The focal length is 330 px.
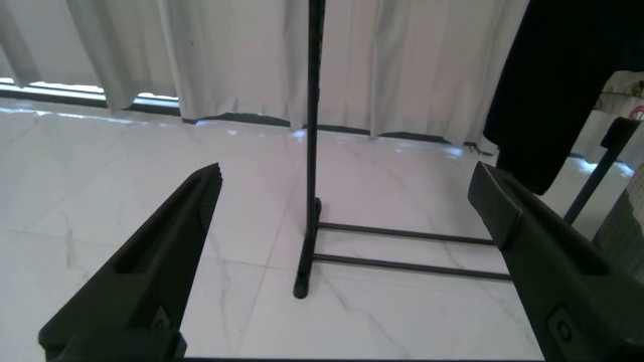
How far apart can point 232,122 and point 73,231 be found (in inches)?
34.63

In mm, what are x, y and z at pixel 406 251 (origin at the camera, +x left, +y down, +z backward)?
(-274, 222, -1062)

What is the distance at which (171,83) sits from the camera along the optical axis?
1.65 metres

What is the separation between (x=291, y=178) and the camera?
1363mm

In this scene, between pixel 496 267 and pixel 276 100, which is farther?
pixel 276 100

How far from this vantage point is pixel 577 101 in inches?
24.88

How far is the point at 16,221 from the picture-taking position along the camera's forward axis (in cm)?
107.5

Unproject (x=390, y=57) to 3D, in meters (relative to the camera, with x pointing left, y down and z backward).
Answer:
(-0.318, -0.576, -1.494)

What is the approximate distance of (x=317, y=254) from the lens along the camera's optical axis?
102.0 cm

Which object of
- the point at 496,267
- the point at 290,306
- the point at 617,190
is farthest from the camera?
the point at 617,190

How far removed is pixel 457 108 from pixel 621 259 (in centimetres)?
95.7

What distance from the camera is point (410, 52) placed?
58.31 inches

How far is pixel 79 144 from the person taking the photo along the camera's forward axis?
147.1 centimetres

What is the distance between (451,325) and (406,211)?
0.45 m

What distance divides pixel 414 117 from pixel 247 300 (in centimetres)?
120.0

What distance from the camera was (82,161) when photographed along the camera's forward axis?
1368 mm

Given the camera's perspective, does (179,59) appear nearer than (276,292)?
No

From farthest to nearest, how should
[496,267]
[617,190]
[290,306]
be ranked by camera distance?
[617,190] → [496,267] → [290,306]

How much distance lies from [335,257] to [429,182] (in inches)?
23.52

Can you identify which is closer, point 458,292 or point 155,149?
point 458,292

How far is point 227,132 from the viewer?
163.4 cm

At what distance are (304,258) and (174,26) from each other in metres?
1.17

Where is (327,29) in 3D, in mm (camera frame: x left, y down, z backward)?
(-27, -680, -1440)
